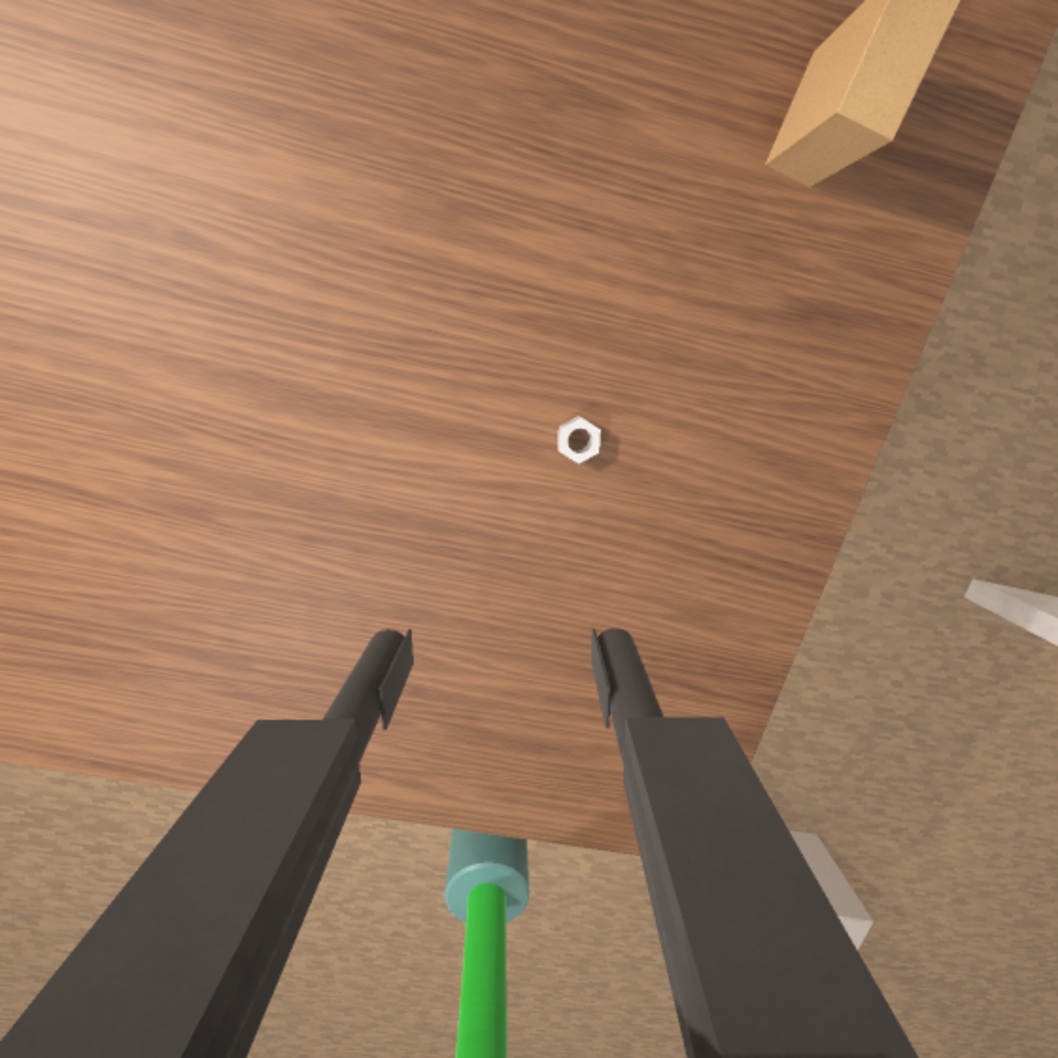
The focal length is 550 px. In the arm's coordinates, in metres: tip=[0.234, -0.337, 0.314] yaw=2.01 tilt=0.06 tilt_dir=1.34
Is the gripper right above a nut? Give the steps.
Nut: at (588, 448)
Spot straight below the gripper: (503, 471)
Error right in the picture: about 0.070 m
Error up in the picture: about 0.020 m
Picture right, in the arm's axes = (cos(yaw), sin(yaw)) = (cos(2.01), sin(2.01)) = (-0.425, 0.905)
Picture up, in the arm's axes = (-sin(yaw), cos(yaw)) = (-0.905, -0.425)
Move = error right * picture right + error up * picture up = 0.070 * (-0.425, 0.905) + 0.020 * (-0.905, -0.425) = (-0.048, 0.055) m
New position = tip + move = (0.234, -0.337) + (-0.048, 0.055) = (0.186, -0.282) m
Length of the move = sqrt((-0.048)^2 + 0.055^2) = 0.073 m
Lined up (within 0.02 m)? 0.073 >= 0.02, so no
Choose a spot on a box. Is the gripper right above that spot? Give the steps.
Box: at (858, 85)
Spot straight below the gripper: (503, 471)
Error right in the picture: about 0.208 m
Error up in the picture: about 0.239 m
Picture right, in the arm's axes = (cos(yaw), sin(yaw)) = (cos(2.01), sin(2.01)) = (-0.425, 0.905)
Picture up, in the arm's axes = (-sin(yaw), cos(yaw)) = (-0.905, -0.425)
Move = error right * picture right + error up * picture up = 0.208 * (-0.425, 0.905) + 0.239 * (-0.905, -0.425) = (-0.305, 0.087) m
New position = tip + move = (0.234, -0.337) + (-0.305, 0.087) = (-0.071, -0.250) m
Length of the move = sqrt((-0.305)^2 + 0.087^2) = 0.317 m
Lined up (within 0.02 m)? 0.317 >= 0.02, so no
